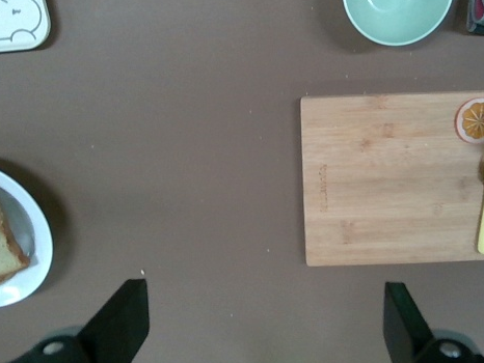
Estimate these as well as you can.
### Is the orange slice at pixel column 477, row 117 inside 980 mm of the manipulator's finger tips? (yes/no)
yes

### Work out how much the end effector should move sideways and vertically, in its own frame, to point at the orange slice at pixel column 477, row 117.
240 mm right; 56 mm up

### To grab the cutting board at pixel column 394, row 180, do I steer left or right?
right

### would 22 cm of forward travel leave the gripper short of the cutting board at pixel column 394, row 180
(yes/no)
yes

